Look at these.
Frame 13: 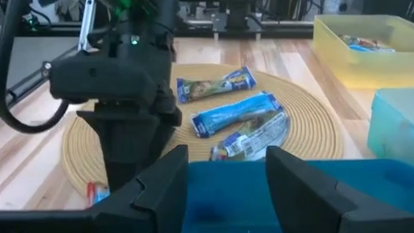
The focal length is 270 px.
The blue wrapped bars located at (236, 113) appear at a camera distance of 361 millimeters.
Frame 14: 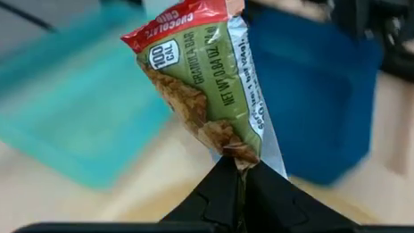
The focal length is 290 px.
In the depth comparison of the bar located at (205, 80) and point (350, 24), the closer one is the bar located at (205, 80).
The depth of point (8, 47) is 1918 millimeters.
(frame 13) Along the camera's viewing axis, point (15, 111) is 405 millimeters out.
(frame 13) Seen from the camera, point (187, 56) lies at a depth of 595 millimeters.
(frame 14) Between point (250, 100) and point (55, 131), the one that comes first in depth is point (250, 100).
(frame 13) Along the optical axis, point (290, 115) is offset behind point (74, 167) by 89 millimeters.
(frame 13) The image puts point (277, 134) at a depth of 324 millimeters.
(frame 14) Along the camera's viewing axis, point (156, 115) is 381 millimeters out.
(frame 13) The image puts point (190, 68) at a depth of 526 millimeters.
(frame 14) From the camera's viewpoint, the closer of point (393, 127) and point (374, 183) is point (374, 183).
